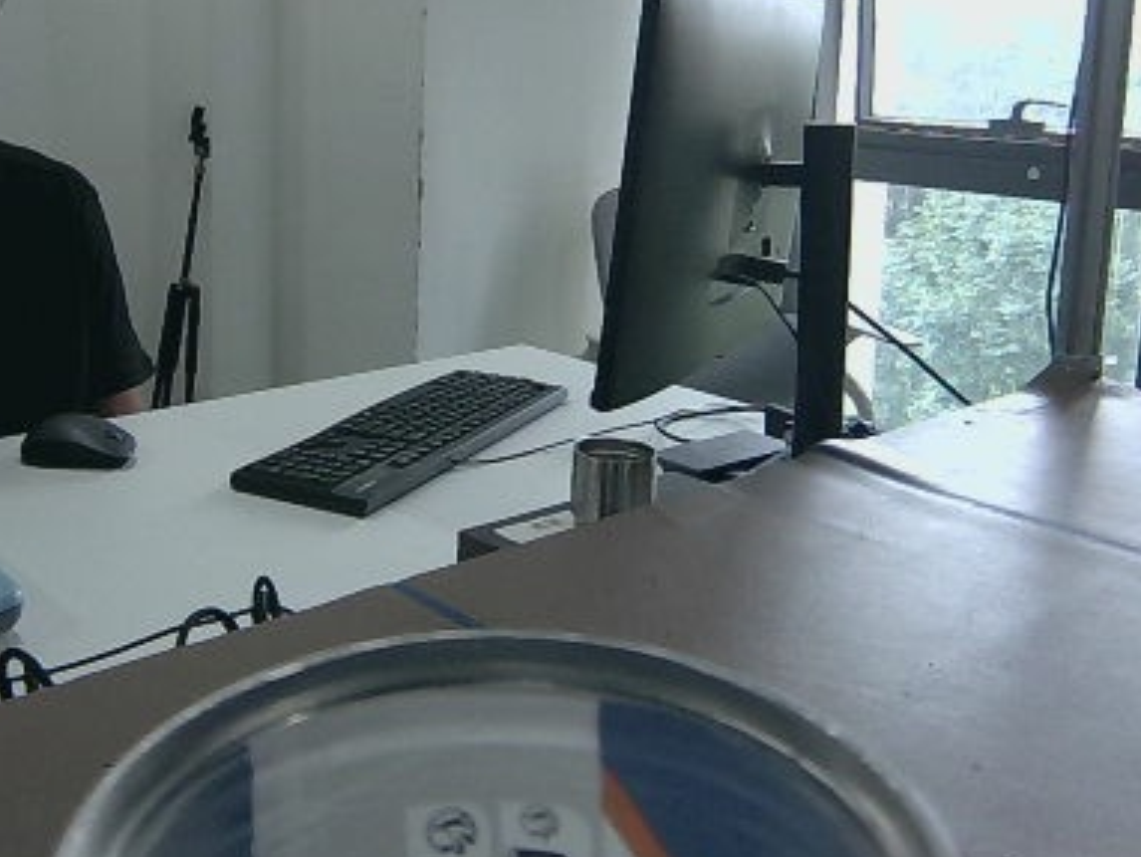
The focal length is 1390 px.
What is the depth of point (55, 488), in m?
1.215
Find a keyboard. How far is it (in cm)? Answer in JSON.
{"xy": [401, 440], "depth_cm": 131.5}
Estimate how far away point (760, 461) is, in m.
1.264
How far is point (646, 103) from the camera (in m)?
0.967
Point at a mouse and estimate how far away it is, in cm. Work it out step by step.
Position in the image: (70, 440)
Opposite edges: (25, 440), (135, 440)
Span in the image = 135 − 25 = 110 px
Real span ≈ 10.0 cm
Distance from the camera = focal length × real span ÷ span in the image = 1390 × 10.0 ÷ 110 = 126.4 cm
